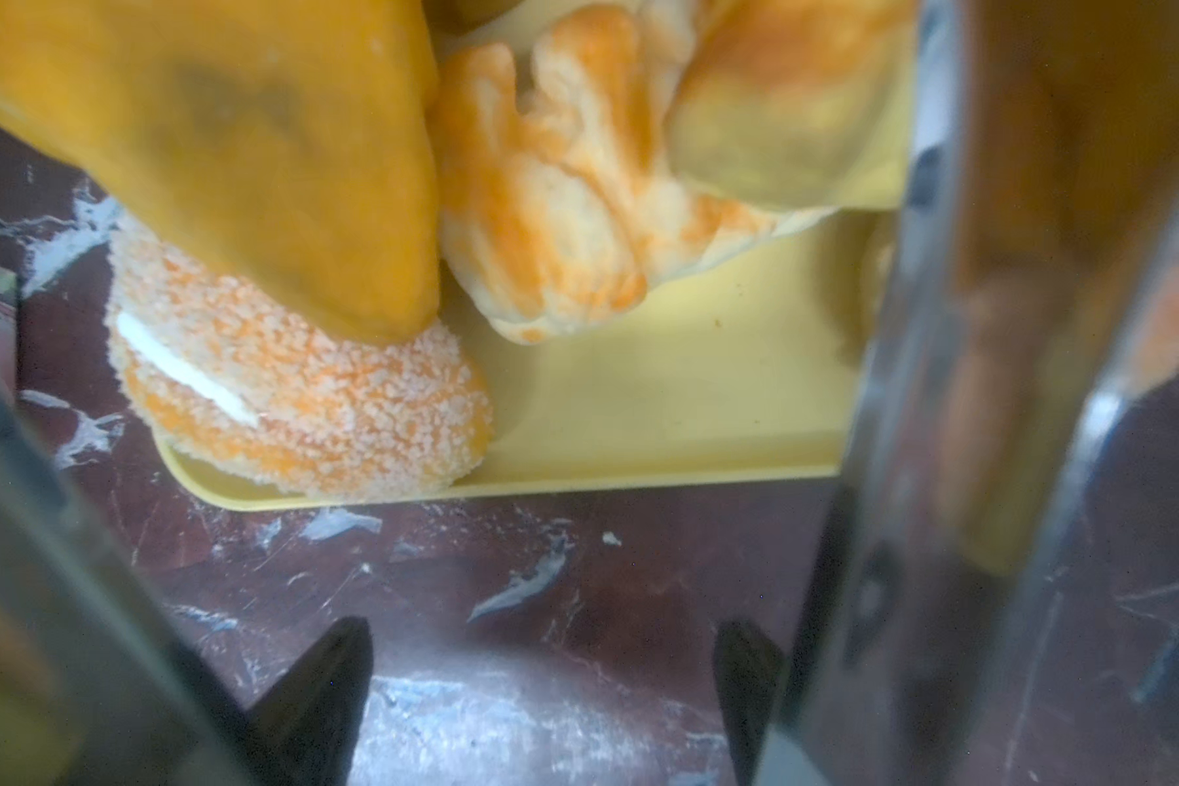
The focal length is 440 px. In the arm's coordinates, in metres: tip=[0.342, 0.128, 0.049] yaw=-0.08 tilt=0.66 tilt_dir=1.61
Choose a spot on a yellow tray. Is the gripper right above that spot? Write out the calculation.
Yellow tray: at (709, 391)
Going straight down, the gripper lands at: (552, 597)
Gap right in the picture ≈ 0.046 m
Gap up in the picture ≈ 0.056 m
Picture right, in the arm's axes = (cos(yaw), sin(yaw)) = (cos(-0.08), sin(-0.08)) = (0.997, -0.080)
Picture up, in the arm's axes = (-sin(yaw), cos(yaw)) = (0.080, 0.997)
Move = gap right × picture right + gap up × picture up = 0.046 × (0.997, -0.080) + 0.056 × (0.080, 0.997) = (0.050, 0.052) m
New position = tip + move = (0.342, 0.128) + (0.050, 0.052) = (0.392, 0.180) m
Distance to move = √(0.050² + 0.052²) = 0.072 m
Lined up (within 0.02 m)? 0.072 ≥ 0.02, so no
